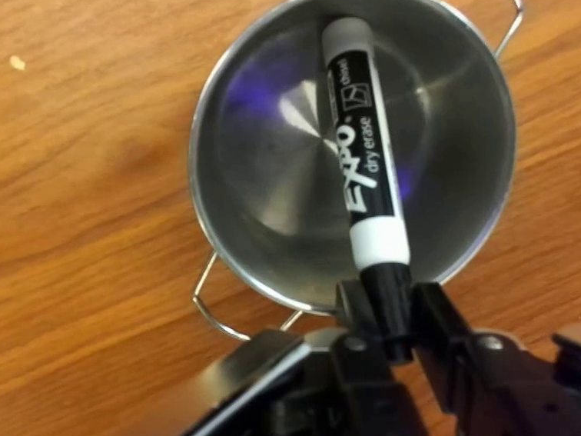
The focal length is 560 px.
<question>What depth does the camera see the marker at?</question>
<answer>0.160 m</answer>
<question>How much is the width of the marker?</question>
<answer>0.016 m</answer>
